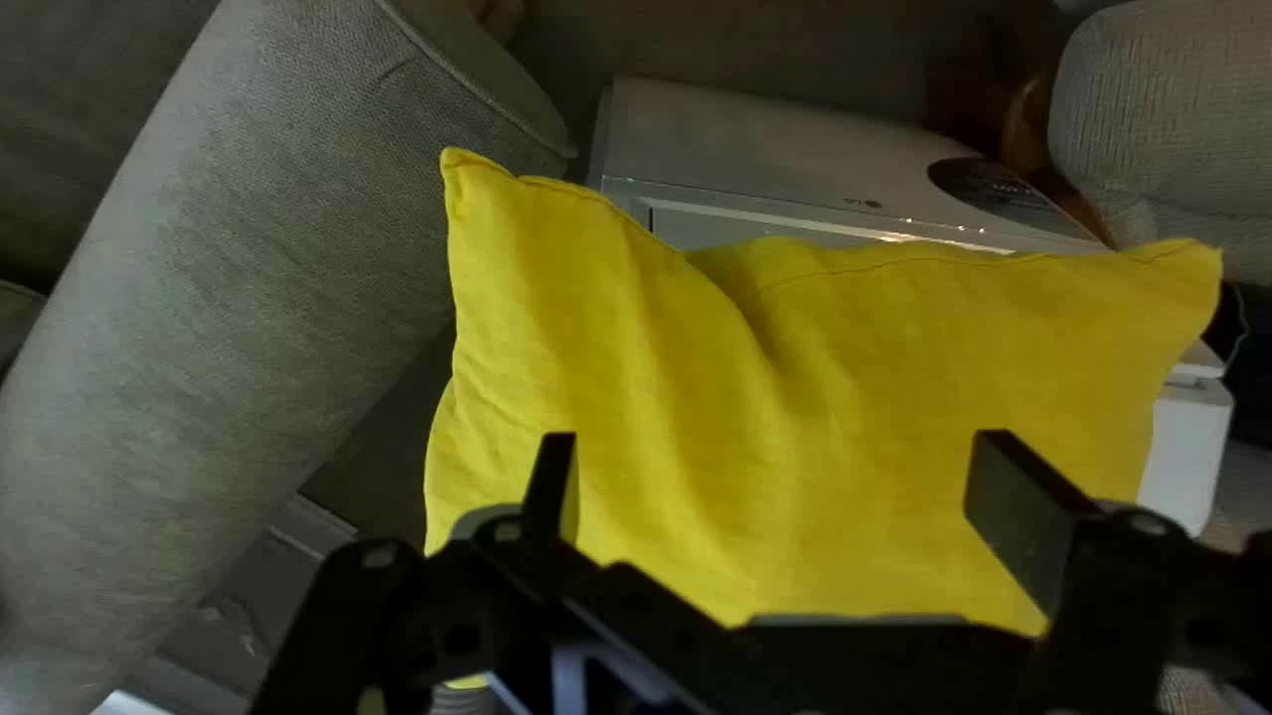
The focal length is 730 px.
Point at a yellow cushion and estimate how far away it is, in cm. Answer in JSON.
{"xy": [775, 373], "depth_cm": 31.8}
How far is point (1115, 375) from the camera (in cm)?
35.3
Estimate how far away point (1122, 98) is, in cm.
74.8
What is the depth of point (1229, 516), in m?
0.831
